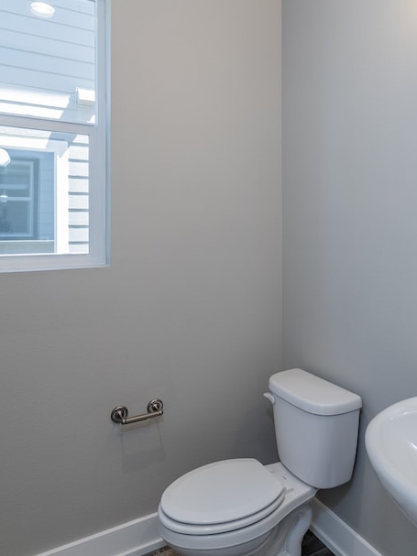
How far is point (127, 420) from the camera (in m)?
1.708
